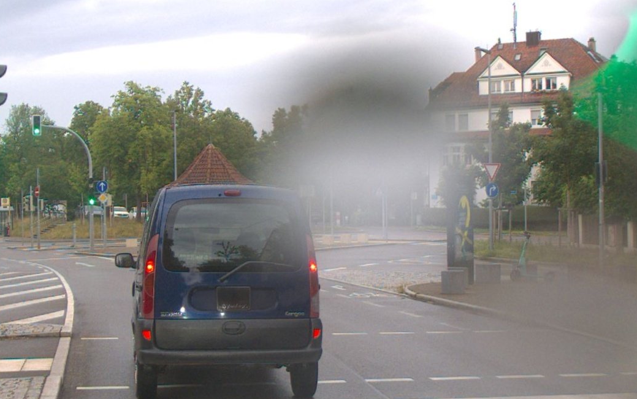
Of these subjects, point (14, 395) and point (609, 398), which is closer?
point (14, 395)

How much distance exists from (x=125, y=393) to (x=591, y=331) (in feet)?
25.1

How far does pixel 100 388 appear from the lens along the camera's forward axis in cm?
910

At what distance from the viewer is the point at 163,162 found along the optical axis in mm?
77408

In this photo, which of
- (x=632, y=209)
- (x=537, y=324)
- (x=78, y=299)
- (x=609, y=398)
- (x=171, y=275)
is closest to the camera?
(x=171, y=275)

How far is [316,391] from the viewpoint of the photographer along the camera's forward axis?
8.34 meters

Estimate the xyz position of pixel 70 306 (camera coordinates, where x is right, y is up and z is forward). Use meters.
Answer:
(-4.66, -1.90, 18.31)

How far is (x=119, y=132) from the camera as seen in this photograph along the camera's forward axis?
259 feet

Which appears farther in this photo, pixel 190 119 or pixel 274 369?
pixel 190 119

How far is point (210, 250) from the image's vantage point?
8.40 meters

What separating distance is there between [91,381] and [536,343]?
18.8 ft

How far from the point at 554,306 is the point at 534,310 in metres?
0.82

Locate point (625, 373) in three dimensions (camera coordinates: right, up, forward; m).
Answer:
(3.16, -1.71, 10.35)

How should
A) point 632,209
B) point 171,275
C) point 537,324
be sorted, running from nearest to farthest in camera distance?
1. point 171,275
2. point 537,324
3. point 632,209

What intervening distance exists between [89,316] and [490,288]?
9.22 m

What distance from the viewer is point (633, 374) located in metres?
10.3

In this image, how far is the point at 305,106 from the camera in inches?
2995

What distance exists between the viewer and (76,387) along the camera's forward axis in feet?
30.0

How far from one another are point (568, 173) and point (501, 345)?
27.1 meters

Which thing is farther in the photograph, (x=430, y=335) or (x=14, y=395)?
(x=430, y=335)

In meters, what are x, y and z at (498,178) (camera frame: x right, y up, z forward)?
(8.25, 0.92, 46.07)

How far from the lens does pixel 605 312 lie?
51.9 ft

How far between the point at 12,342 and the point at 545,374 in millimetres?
6641
